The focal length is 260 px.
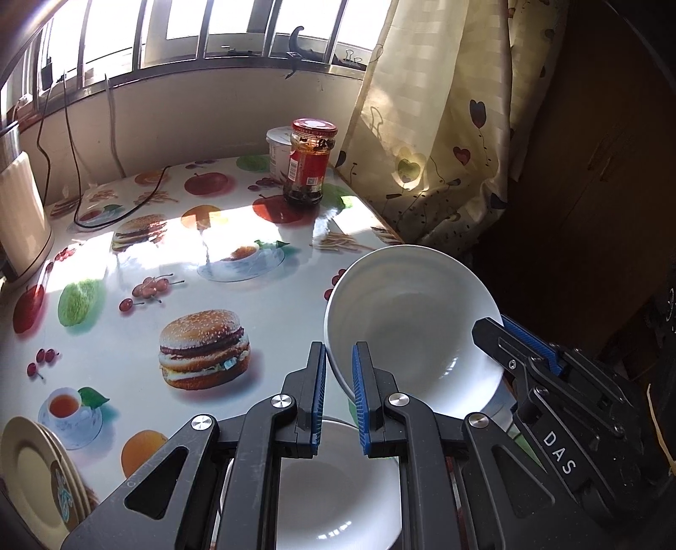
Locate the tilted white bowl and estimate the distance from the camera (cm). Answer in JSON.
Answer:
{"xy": [405, 322], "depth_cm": 16.5}

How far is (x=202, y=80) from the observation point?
13.49 inches

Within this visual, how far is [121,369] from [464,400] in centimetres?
28.8

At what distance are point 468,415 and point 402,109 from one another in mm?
527

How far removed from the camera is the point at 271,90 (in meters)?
0.426

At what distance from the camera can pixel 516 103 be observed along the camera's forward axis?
0.486 m

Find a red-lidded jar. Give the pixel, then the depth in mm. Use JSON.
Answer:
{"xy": [306, 163], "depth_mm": 339}

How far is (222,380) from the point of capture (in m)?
0.206

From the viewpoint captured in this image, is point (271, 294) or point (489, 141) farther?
point (489, 141)

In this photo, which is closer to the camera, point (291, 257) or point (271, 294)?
point (271, 294)

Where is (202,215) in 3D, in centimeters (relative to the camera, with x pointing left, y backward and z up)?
(19.8, -33.8, 10.0)

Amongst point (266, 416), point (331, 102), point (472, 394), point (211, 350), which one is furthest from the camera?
point (331, 102)

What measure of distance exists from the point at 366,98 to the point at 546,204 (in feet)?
2.230

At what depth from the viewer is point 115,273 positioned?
238 mm

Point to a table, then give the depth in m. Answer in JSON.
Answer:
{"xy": [274, 295], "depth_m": 0.279}

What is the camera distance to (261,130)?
0.488 meters

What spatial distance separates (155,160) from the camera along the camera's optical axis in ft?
1.358

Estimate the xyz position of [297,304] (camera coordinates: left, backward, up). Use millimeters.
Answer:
(42, -279, -22)

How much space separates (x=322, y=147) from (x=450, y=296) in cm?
27.3

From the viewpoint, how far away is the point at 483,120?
384mm
